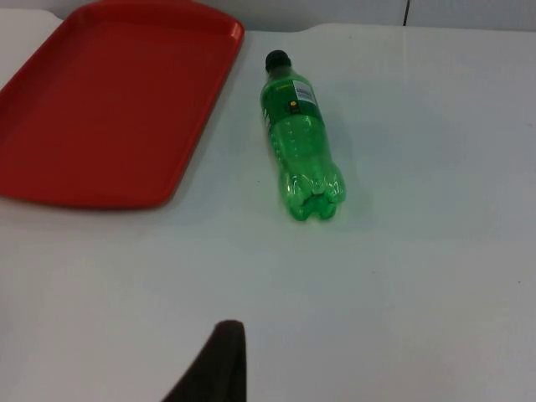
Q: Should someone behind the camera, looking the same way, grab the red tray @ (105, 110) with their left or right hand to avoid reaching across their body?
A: left
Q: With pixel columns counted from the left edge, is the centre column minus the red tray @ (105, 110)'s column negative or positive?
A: positive
